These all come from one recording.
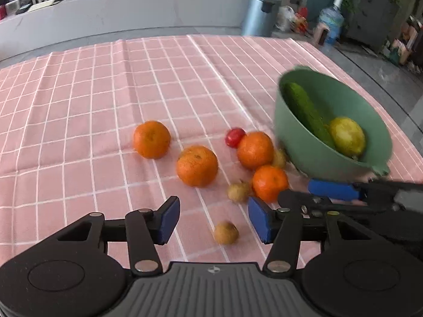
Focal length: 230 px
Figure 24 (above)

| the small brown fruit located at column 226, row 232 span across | 2.4 centimetres |
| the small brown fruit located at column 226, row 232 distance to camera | 20.2 centimetres |
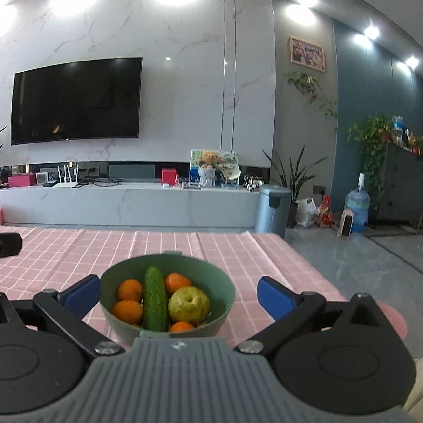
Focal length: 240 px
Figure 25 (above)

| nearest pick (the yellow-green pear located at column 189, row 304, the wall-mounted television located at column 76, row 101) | the yellow-green pear |
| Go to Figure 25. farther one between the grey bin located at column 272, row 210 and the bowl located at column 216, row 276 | the grey bin |
